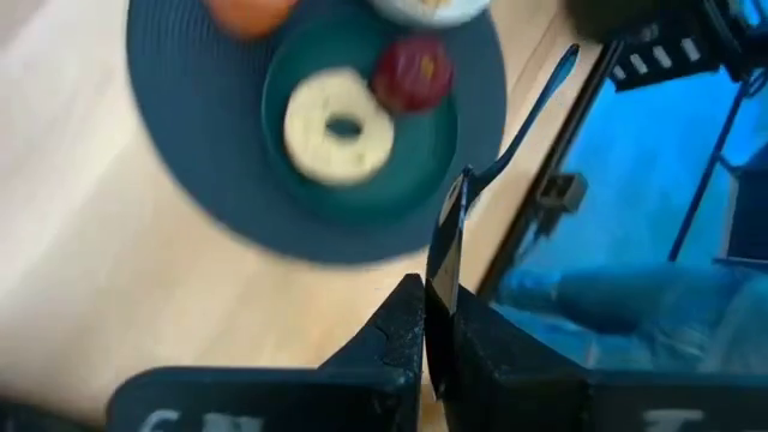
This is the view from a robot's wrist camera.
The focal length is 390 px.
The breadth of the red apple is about 0.070 meters.
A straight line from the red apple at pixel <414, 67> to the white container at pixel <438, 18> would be 0.069 meters long.
